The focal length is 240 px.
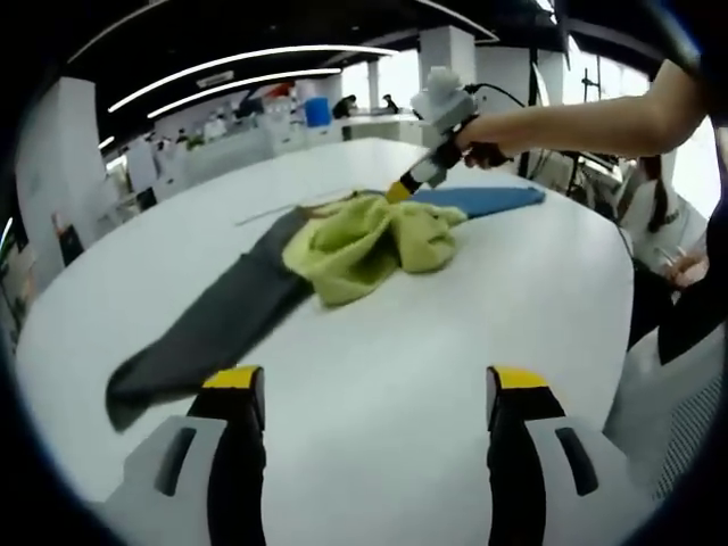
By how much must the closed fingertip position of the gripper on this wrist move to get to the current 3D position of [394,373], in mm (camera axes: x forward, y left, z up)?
(58, -19, -34)

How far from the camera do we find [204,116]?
370.3 cm

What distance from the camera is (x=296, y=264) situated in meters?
0.283

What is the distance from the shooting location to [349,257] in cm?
25.0

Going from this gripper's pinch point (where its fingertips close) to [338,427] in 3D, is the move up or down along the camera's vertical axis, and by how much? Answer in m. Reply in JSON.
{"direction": "down", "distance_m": 0.065}

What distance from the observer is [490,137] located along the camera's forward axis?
0.736ft

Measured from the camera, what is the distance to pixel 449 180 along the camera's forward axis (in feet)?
1.706

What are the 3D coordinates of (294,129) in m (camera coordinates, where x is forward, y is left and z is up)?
(1.947, 0.765, 1.339)

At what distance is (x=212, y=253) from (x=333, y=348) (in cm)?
28.2

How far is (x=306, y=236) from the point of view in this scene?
33.8 centimetres

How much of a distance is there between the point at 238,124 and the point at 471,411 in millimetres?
6286

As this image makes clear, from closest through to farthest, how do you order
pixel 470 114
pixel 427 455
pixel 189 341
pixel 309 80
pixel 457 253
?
pixel 427 455 < pixel 189 341 < pixel 470 114 < pixel 457 253 < pixel 309 80

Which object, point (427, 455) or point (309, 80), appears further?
point (309, 80)

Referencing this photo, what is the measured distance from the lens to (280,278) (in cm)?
26.6

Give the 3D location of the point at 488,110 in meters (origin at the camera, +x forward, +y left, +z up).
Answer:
(3.445, -2.148, 2.965)

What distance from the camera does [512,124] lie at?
0.679 ft

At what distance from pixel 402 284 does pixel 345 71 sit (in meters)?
6.801

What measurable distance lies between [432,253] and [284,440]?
0.772ft

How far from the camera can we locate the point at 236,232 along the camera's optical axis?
0.380 meters

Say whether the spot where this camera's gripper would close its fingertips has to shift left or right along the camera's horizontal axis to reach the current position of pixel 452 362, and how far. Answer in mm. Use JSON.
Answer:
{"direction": "right", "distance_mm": 69}

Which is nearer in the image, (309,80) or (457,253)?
(457,253)

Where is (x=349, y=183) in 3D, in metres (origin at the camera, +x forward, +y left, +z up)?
(0.519, 0.054, 0.192)

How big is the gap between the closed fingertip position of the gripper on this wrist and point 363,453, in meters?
0.080

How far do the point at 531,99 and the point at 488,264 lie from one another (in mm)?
767

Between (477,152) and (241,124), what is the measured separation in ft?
20.010

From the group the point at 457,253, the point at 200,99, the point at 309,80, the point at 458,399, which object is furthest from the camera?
the point at 309,80

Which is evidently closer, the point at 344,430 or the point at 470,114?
the point at 344,430
